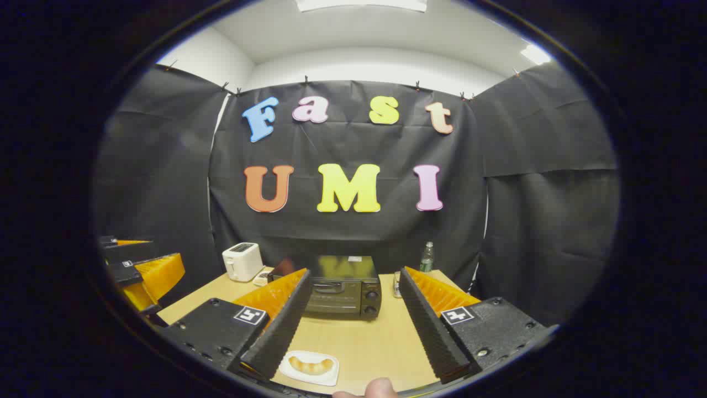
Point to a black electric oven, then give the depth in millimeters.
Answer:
(342, 286), 458 millimeters

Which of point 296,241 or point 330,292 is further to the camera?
point 296,241

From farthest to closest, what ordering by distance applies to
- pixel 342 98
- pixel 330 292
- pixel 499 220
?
pixel 342 98 > pixel 499 220 > pixel 330 292

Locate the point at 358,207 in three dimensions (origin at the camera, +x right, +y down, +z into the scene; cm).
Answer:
(0.9, 2.8, 97.7)

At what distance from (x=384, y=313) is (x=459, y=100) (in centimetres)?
168.8

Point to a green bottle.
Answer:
(426, 257)

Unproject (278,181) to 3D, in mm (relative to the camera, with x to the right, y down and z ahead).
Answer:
(-445, -139, 936)

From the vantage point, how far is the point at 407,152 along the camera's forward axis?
1000 millimetres

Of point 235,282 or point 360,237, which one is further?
point 360,237

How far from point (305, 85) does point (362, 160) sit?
2.585ft

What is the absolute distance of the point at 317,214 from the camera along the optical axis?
0.966 meters

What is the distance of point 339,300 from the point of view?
467mm

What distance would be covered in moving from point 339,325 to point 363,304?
0.128 metres

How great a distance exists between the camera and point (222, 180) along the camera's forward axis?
2.613 feet

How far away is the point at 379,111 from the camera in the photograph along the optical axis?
1009mm

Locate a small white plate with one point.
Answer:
[326,376]

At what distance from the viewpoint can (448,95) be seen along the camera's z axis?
40.63 inches

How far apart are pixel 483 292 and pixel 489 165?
1007 millimetres

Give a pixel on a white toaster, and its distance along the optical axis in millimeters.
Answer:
(241,260), 612 millimeters

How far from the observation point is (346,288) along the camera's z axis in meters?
0.459

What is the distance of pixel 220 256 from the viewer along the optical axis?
2.547ft

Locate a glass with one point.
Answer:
(396, 283)
